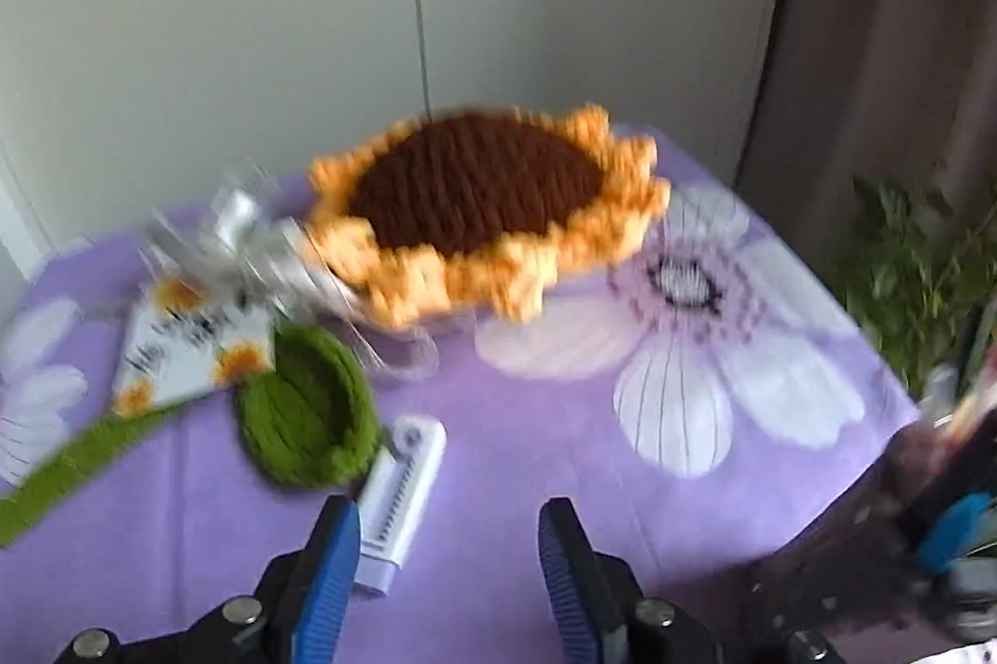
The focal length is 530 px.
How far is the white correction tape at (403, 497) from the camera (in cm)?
21.2
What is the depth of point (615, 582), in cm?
8.7
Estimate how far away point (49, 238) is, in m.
0.518
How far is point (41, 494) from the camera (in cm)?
20.4
